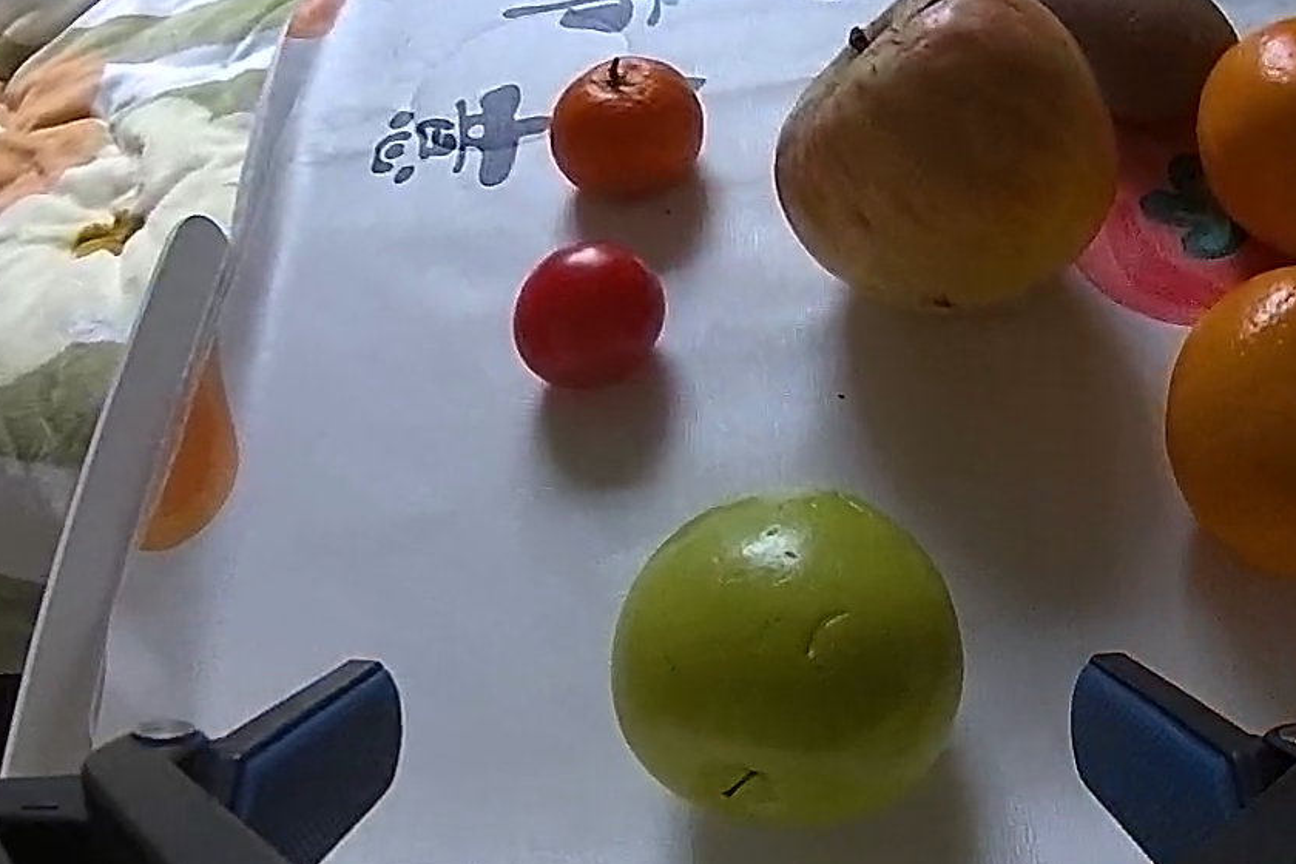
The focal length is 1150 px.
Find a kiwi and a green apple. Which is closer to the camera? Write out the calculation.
Kiwi: at (1145, 28), depth ≈ 26.6 cm
Green apple: at (786, 648), depth ≈ 16.3 cm
Comparison: 16.3 < 26.6
Closer to the camera: green apple
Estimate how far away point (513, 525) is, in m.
0.238
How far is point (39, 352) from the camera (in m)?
0.584
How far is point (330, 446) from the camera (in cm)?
26.0
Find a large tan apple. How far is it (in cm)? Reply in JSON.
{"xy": [949, 161], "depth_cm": 20.5}
